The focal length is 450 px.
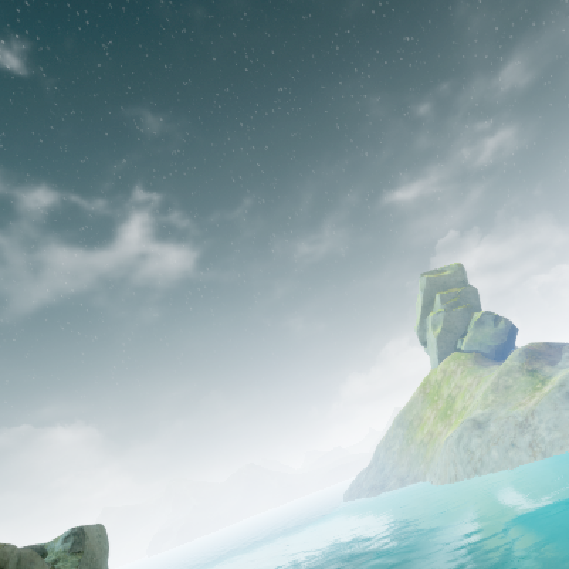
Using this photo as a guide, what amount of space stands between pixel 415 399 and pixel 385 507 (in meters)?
17.0

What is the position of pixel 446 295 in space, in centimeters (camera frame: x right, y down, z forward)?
(2278, 217, 6517)

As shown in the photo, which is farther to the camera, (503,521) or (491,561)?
(503,521)

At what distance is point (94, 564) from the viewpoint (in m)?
15.9

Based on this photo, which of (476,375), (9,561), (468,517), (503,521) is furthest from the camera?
(476,375)

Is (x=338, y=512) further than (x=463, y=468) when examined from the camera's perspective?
Yes

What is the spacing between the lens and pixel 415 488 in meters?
45.9

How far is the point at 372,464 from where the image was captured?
61627 mm

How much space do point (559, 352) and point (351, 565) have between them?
89.7ft

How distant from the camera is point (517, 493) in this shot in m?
27.5

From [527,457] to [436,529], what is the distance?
970 centimetres

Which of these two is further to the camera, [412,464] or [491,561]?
[412,464]

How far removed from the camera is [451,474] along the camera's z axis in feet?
111

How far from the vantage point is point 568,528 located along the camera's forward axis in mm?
21467

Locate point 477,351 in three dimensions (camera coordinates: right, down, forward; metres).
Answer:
(23.84, 8.69, 56.32)

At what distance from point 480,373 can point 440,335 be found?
12545 mm

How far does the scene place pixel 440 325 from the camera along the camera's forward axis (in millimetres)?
62864

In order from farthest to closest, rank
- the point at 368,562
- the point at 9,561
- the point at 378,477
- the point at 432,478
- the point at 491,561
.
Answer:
the point at 378,477 → the point at 432,478 → the point at 368,562 → the point at 491,561 → the point at 9,561

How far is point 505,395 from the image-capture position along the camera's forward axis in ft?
122

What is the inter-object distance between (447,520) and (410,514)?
40.2 ft

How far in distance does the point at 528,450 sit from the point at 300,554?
34.3 meters

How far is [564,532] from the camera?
70.1 ft

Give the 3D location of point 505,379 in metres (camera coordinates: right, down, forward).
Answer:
(18.89, 8.41, 38.64)
